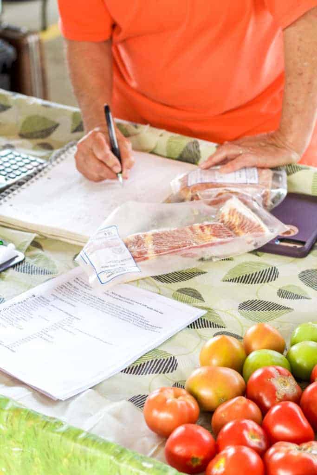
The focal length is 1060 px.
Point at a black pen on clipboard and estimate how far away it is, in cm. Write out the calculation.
Pixel: (113, 140)
Edges: (105, 104), (122, 185)
Span in the image = sqrt((122 - 105)^2 + (185 - 104)^2) = 83 px
True span: about 15.5 cm
Distance = focal length * true span / span in the image = 1060 * 15.5 / 83 = 198.0 cm
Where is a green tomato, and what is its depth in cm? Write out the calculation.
Pixel: (263, 361)
Edges: (243, 365), (284, 356)
Span in the image = sqrt((284 - 243)^2 + (365 - 356)^2) = 42 px
True span: about 5.6 cm
Distance = focal length * true span / span in the image = 1060 * 5.6 / 42 = 141.3 cm
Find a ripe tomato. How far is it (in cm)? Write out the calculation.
Pixel: (214, 386)
Edges: (185, 389), (244, 382)
Span in the image = sqrt((244 - 185)^2 + (389 - 382)^2) = 59 px
True span: about 7.6 cm
Distance = focal length * true span / span in the image = 1060 * 7.6 / 59 = 136.5 cm
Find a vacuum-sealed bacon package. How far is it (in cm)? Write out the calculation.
Pixel: (174, 236)
Edges: (77, 258), (274, 216)
Span in the image = sqrt((274 - 77)^2 + (258 - 216)^2) = 201 px
True span: about 32.7 cm
Distance = focal length * true span / span in the image = 1060 * 32.7 / 201 = 172.4 cm
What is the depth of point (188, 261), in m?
1.701
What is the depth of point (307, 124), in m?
1.995
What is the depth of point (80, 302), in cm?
159.8
